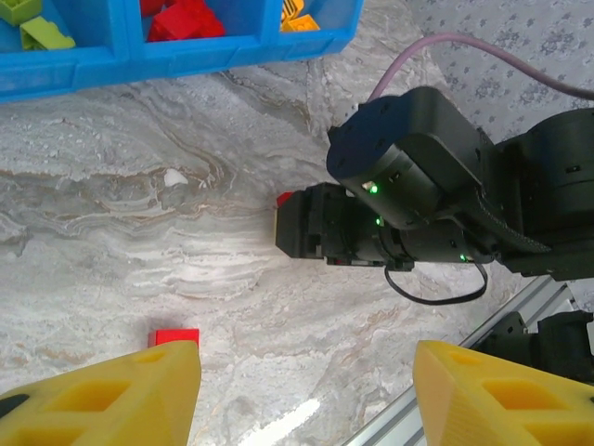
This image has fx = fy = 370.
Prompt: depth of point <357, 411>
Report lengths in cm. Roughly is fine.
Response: 36 centimetres

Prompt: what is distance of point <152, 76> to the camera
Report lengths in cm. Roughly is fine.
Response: 33 centimetres

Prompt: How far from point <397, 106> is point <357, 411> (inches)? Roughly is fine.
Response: 12 inches

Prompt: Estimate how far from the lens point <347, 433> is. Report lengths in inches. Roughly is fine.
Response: 14 inches

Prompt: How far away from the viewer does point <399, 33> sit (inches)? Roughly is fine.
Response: 26 inches

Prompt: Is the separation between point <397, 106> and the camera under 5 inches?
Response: No

